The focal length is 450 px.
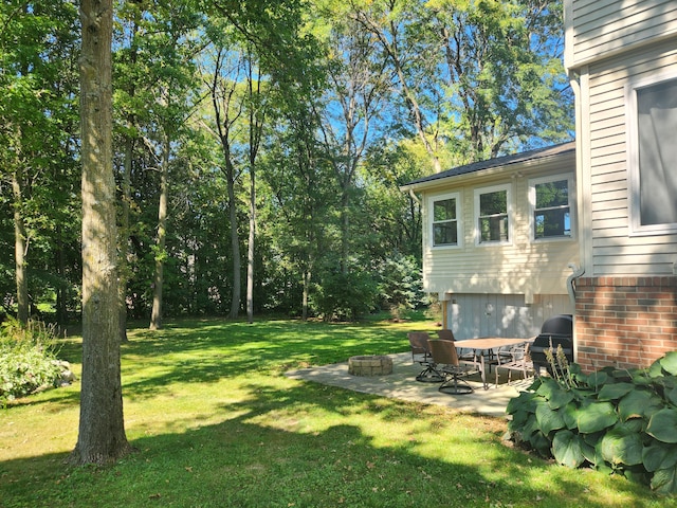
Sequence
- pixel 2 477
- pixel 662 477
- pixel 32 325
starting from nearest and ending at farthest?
pixel 662 477, pixel 2 477, pixel 32 325

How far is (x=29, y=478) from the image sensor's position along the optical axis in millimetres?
4363

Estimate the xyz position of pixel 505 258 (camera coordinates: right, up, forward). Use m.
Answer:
(4.03, -0.12, 10.99)

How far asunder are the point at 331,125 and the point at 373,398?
918 inches

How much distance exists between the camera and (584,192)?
578 cm

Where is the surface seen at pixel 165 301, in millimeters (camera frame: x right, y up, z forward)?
(-9575, -2606, 25188)

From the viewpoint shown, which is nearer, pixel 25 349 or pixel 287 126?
pixel 25 349

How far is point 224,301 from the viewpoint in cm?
2733

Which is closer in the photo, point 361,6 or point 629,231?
point 629,231

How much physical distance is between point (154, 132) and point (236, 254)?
23.2 feet

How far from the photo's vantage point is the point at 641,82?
5320 mm

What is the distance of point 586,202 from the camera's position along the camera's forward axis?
573cm

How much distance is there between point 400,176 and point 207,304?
1503 cm

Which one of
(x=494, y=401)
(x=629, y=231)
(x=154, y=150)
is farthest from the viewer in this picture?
(x=154, y=150)

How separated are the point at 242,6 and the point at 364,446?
7082 mm

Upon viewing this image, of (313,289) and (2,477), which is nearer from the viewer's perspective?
(2,477)

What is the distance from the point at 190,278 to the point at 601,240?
23.9 m

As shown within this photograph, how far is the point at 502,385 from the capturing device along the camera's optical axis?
8156 mm

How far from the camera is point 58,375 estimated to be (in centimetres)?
845

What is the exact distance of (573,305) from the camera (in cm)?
576

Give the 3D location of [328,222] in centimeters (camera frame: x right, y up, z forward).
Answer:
(-55, 170, 2477)

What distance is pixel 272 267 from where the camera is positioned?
27391 millimetres

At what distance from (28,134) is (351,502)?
41.3 ft
